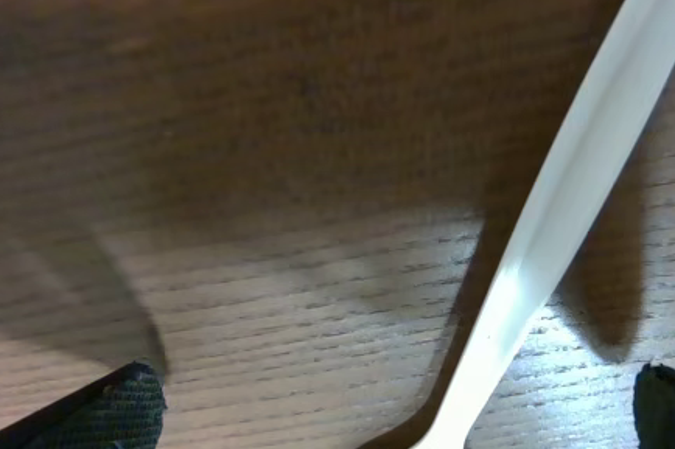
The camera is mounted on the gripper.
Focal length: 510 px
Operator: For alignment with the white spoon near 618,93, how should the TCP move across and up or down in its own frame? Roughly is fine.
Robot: In the plane at right angles to the fingers, the tool must move to align with the white spoon near 618,93 by 0.03 m right and 0.06 m up.
